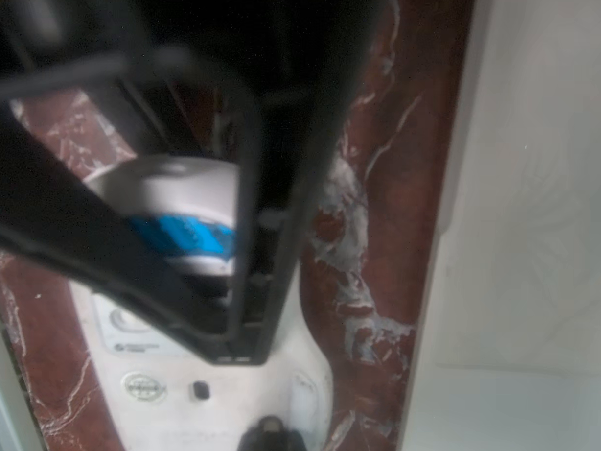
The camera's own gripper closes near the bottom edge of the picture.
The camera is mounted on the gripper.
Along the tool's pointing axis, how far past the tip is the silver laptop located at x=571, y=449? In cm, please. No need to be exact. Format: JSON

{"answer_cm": 1}

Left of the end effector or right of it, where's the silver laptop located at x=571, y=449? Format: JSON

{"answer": "right"}

